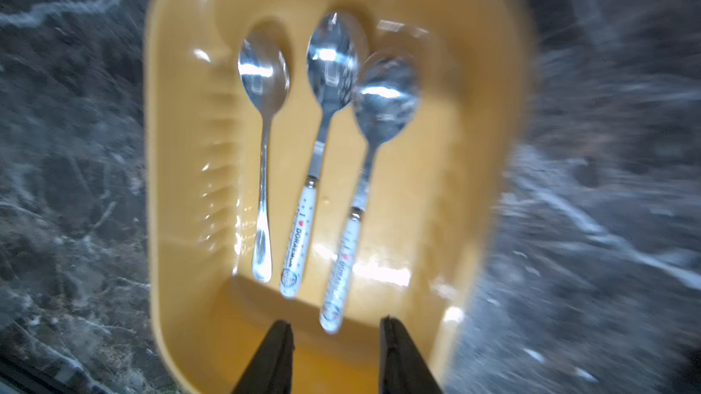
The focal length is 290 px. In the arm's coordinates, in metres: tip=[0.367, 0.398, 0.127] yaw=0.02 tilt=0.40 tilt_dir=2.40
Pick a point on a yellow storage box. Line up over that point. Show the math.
Yellow storage box: at (461, 168)
Spot straight below the gripper: (380, 219)
Gap right in the picture ≈ 0.045 m
Gap up in the picture ≈ 0.036 m
Picture right, in the arm's axes = (cos(yaw), sin(yaw)) = (cos(0.02), sin(0.02)) = (1.000, 0.020)
Picture up, in the arm's axes = (-sin(yaw), cos(yaw)) = (-0.020, 1.000)
Move = gap right × picture right + gap up × picture up = 0.045 × (1.000, 0.020) + 0.036 × (-0.020, 1.000) = (0.044, 0.037) m
Target = tip + move = (0.367, 0.398) + (0.044, 0.037) = (0.411, 0.435) m
Distance to move = √(0.044² + 0.037²) = 0.057 m
Lined up to begin with (within 0.02 m)? 0.057 ≥ 0.02, so no
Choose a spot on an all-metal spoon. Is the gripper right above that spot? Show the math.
All-metal spoon: at (263, 168)
Spot straight below the gripper: (380, 219)
Gap right in the picture ≈ -0.080 m
Gap up in the picture ≈ 0.028 m
Picture right, in the arm's axes = (cos(yaw), sin(yaw)) = (cos(0.02), sin(0.02)) = (1.000, 0.020)
Picture up, in the arm's axes = (-sin(yaw), cos(yaw)) = (-0.020, 1.000)
Move = gap right × picture right + gap up × picture up = -0.080 × (1.000, 0.020) + 0.028 × (-0.020, 1.000) = (-0.081, 0.026) m
Target = tip + move = (0.367, 0.398) + (-0.081, 0.026) = (0.286, 0.424) m
Distance to move = √((-0.081)² + 0.026²) = 0.085 m
Lined up (within 0.02 m)? 0.085 ≥ 0.02, so no
